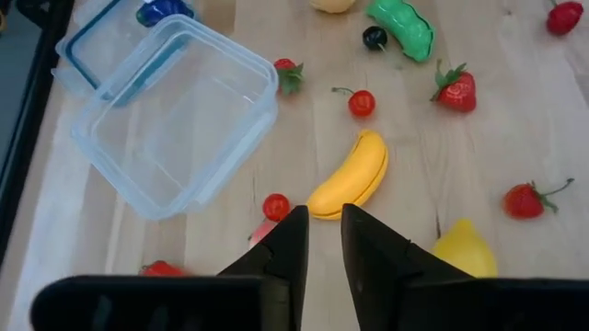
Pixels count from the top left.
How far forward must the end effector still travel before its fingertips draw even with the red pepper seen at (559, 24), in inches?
about 8 inches
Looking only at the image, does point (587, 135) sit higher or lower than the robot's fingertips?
higher
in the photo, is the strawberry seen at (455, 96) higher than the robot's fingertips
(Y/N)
Y
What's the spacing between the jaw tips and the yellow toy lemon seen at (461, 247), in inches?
about 6 inches
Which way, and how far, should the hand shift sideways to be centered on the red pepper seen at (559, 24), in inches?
right: 9 inches
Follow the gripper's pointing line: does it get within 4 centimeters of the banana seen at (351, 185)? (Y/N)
N
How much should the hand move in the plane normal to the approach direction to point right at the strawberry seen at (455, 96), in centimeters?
right: 13 centimeters, up: 3 centimeters
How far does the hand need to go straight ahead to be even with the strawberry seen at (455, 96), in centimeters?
about 17 centimeters
